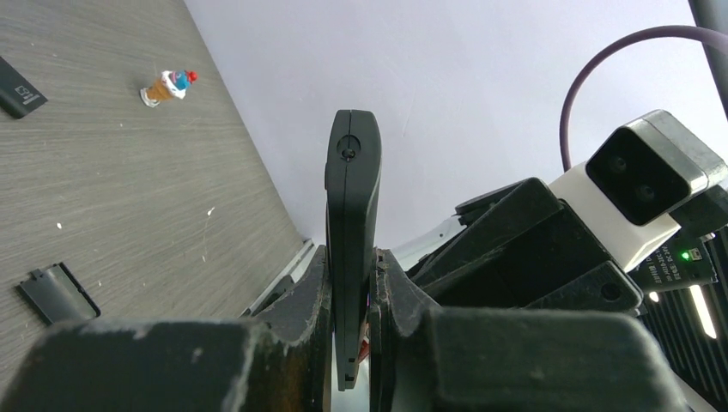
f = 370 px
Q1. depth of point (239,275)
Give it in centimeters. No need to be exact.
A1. Approximately 56 cm.

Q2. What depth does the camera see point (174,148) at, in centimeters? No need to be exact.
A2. Maybe 54 cm.

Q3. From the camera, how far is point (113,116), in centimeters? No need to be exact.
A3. It's about 45 cm away.

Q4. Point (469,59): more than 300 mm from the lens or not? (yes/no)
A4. yes

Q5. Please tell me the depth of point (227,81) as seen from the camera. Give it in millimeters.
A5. Roughly 831 mm from the viewpoint.

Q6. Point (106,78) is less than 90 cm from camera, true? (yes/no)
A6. yes

